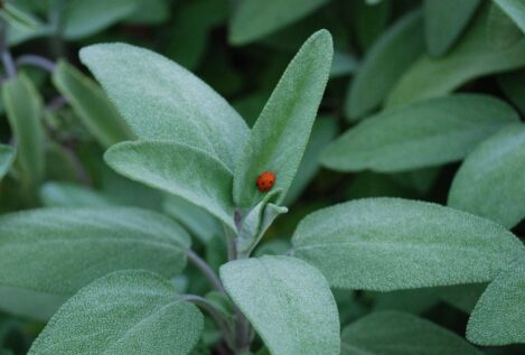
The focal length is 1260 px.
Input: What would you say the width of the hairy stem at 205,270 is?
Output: 3 mm.
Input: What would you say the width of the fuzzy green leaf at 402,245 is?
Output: 23 mm.
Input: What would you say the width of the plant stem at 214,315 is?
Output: 3 mm.
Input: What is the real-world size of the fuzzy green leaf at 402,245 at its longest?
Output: 60 mm.
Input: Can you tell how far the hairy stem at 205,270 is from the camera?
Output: 369 mm.
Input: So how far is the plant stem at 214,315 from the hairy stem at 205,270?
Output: 15 mm.
